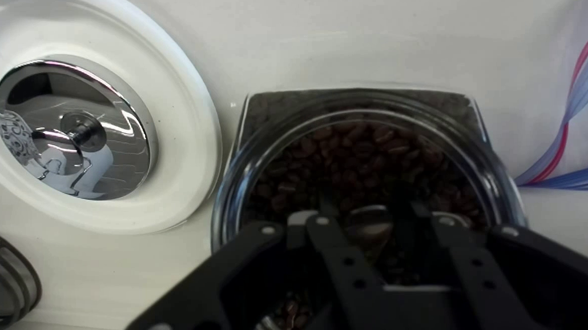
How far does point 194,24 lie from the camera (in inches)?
10.40

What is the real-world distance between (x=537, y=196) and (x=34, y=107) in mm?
412

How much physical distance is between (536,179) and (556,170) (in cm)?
1.3

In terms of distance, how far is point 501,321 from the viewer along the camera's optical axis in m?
0.074

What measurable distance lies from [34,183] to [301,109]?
0.961 ft

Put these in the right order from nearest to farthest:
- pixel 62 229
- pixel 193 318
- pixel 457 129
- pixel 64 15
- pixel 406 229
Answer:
pixel 193 318, pixel 406 229, pixel 457 129, pixel 64 15, pixel 62 229

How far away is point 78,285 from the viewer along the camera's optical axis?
0.426 meters

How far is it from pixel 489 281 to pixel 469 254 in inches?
0.43

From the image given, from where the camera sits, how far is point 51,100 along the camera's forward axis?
0.288 meters

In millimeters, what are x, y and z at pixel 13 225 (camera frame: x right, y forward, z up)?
(-293, 385, -63)

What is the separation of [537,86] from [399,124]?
0.158 m

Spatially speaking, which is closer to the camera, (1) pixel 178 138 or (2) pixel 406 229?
(2) pixel 406 229

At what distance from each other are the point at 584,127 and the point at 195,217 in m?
0.327

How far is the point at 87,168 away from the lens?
0.314 meters

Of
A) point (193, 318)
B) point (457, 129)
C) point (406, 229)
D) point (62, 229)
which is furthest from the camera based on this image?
point (62, 229)

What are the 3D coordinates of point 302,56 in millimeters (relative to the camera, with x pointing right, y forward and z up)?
(6, 268, 79)

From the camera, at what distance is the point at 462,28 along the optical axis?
24.8cm

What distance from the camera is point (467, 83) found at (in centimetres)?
26.6

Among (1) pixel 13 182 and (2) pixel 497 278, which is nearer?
(2) pixel 497 278

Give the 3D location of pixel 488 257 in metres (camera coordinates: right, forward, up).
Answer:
(0.052, 0.099, -0.025)

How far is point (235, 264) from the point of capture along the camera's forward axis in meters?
0.102

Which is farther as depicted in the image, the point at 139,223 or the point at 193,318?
the point at 139,223

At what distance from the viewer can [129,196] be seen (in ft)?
1.128
